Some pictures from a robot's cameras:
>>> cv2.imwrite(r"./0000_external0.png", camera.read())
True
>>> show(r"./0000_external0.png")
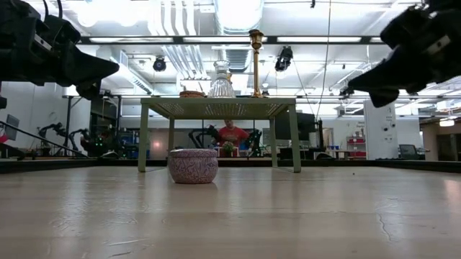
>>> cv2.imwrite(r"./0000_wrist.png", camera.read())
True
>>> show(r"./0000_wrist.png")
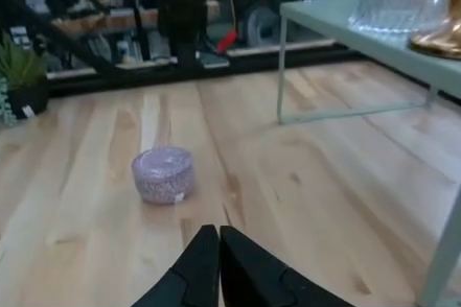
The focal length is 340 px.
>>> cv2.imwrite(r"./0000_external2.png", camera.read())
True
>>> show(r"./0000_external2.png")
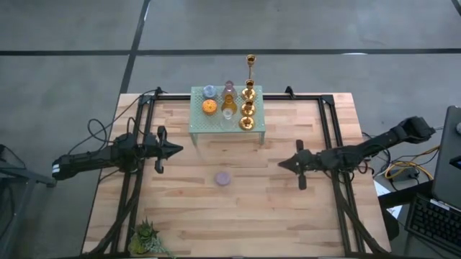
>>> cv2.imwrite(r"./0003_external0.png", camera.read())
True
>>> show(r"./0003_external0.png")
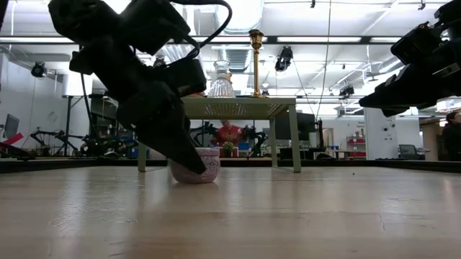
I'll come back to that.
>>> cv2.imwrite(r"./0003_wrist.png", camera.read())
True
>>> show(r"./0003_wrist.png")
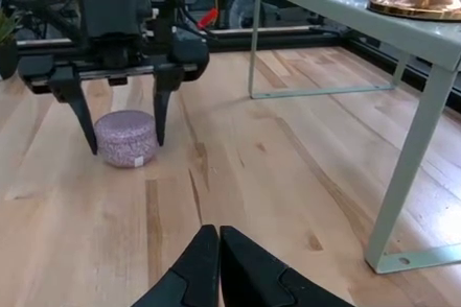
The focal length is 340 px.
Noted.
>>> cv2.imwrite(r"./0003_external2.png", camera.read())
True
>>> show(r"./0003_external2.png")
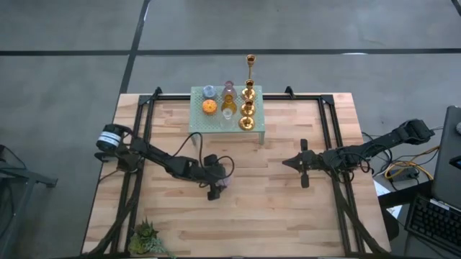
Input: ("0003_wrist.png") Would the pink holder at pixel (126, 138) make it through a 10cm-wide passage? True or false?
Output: true
